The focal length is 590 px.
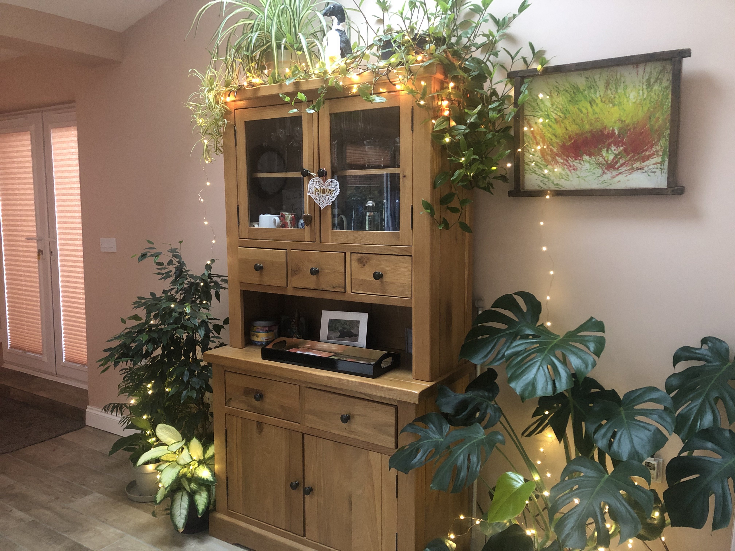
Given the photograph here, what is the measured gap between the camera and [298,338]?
2.50 metres

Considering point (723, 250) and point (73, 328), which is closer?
point (723, 250)

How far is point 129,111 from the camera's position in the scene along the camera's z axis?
3275 millimetres

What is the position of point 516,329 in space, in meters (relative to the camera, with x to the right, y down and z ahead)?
(0.48, 0.17, 1.91)

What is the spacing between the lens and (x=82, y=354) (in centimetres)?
412

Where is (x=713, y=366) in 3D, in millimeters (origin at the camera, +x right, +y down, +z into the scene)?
(1012, 267, 1727)

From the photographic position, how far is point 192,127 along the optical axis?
3023 mm

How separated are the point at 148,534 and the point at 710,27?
9.24ft

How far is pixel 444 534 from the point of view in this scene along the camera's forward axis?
2.19 metres

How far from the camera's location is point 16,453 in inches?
131

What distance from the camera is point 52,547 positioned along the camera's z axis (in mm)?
2434

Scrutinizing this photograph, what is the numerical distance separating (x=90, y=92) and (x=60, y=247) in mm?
1217

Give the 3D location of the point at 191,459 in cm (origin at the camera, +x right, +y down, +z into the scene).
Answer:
(-75, 78, 251)

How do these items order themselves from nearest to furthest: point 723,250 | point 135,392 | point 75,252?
1. point 723,250
2. point 135,392
3. point 75,252

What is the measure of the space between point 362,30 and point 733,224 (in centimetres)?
152

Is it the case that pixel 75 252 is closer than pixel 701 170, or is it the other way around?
pixel 701 170

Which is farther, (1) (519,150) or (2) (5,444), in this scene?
(2) (5,444)

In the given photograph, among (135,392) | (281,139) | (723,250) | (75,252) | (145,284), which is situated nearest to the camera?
(723,250)

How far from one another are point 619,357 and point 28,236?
4.11 metres

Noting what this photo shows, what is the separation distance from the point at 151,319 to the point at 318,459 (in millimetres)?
994

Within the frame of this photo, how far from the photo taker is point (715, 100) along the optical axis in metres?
1.80

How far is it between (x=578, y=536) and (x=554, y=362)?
442 mm

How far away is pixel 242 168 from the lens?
2.35 meters
